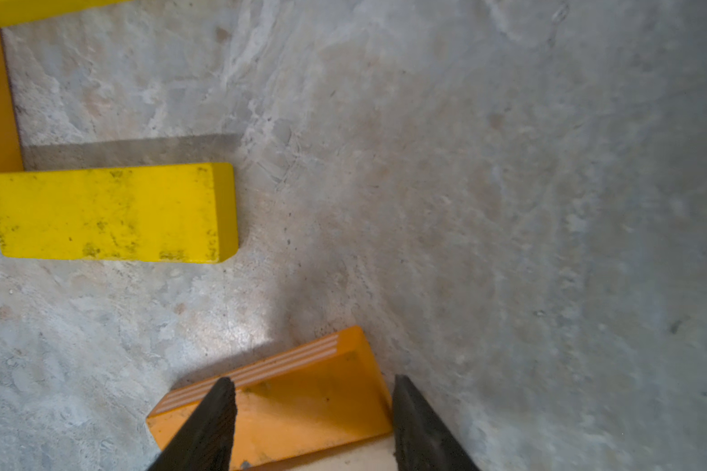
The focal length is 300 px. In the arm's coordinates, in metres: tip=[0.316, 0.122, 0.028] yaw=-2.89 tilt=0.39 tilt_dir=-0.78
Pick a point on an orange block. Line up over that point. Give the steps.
Orange block: pixel (300, 397)
Going straight down, the gripper lands at: (311, 387)
Gap right in the image ~ -0.003 m
Gap up in the image ~ -0.004 m
Image right, in the arm's axes = (cos(yaw), sin(yaw)) = (cos(-2.89), sin(-2.89)) = (-0.969, -0.249)
Image up, in the arm's axes = (-sin(yaw), cos(yaw)) = (0.249, -0.969)
Move = gap right * image right + gap up * image up = -0.003 * (-0.969, -0.249) + (-0.004) * (0.249, -0.969) = (0.002, 0.005) m
Target = tip + move = (0.316, 0.122) + (0.002, 0.005) = (0.318, 0.127) m
Length of the move = sqrt(0.002**2 + 0.005**2) = 0.005 m
Lined up to begin with (within 0.02 m)? 0.005 < 0.02, so yes
